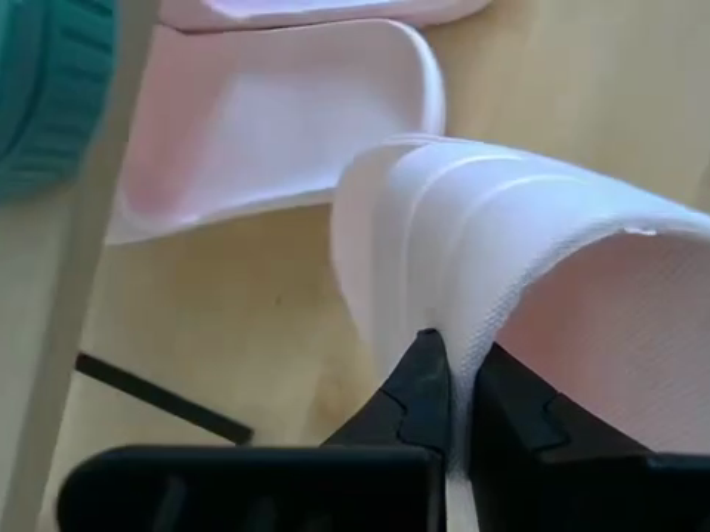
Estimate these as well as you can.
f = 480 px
> Distance of the point at (579, 55) from the lens?
Its depth is about 21.0 centimeters.
> Distance of the point at (422, 315) from the lens?
Its depth is about 11.2 centimeters.
> Distance of the point at (567, 324) from the lens?
Its depth is about 13.2 centimeters.
> Distance of the point at (151, 373) from the lens?
Its depth is about 27.8 centimeters.
> Distance of the point at (589, 101) from the lens?
Its depth is about 21.0 centimeters.
